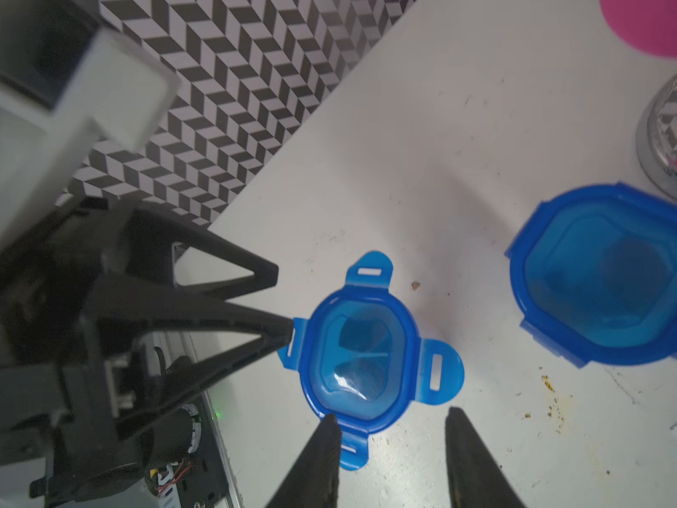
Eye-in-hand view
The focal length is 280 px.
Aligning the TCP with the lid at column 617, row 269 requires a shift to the right.
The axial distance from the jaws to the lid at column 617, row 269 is 62 mm.
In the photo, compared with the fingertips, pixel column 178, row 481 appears lower.
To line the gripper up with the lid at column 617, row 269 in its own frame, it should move 117 mm to the right and 25 mm up.
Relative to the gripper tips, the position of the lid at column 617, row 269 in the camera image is higher.
